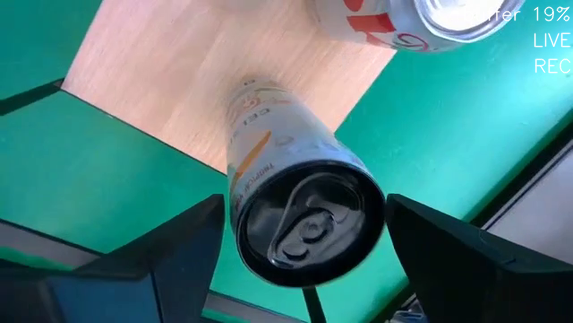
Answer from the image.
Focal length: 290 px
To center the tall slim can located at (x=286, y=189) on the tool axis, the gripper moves 0.4 inches to the left and 0.5 inches up.
